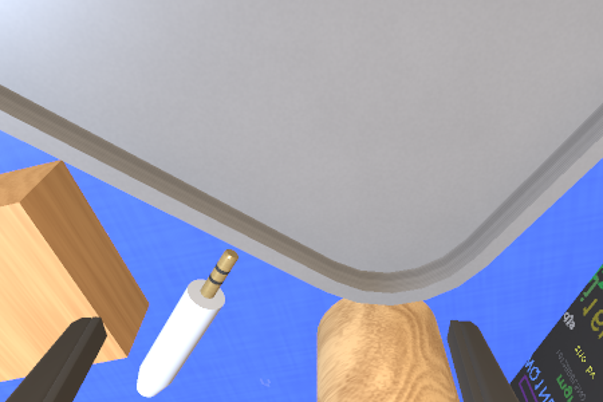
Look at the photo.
What side-to-side motion aligns the claw with the block at (19, 268)?
[A] 4.8 cm to the left [B] 4.8 cm to the right
A
In the photo, does the cylinder appear to the left of the hand?
[A] No [B] Yes
A
Which way is the plug from the gripper, left or right?
[A] right [B] left
B
what sideways move puts the gripper in line with the spot at pixel (547, 34)?
[A] 5.0 cm to the right [B] 5.0 cm to the left
A
Could you say whether the spot at pixel (473, 288) or the spot at pixel (253, 264) is closer to the end effector tips?
[A] the spot at pixel (253, 264) [B] the spot at pixel (473, 288)
A
